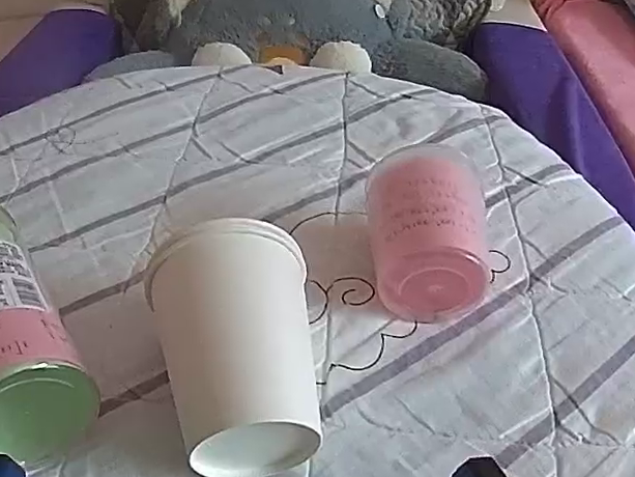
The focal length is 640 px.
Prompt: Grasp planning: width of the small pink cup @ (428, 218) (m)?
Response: about 0.056 m

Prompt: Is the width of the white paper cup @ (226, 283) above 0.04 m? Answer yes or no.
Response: yes

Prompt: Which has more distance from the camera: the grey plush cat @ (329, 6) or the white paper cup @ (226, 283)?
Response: the grey plush cat

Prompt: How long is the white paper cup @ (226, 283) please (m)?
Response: about 0.108 m

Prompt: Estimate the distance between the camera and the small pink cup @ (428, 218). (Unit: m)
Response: about 0.286 m

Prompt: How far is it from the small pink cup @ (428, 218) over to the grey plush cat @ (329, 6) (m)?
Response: about 0.730 m

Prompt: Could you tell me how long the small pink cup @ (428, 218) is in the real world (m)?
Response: about 0.089 m

